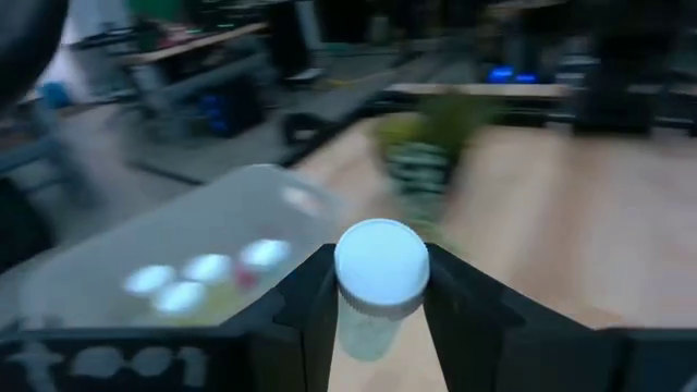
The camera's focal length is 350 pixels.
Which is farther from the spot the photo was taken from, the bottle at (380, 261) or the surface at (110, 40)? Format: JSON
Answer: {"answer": "surface at (110, 40)"}
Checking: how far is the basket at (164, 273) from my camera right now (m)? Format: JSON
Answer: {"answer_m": 0.26}
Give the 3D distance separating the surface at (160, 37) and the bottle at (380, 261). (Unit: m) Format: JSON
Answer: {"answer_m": 4.12}
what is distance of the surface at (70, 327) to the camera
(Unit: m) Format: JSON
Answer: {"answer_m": 0.27}
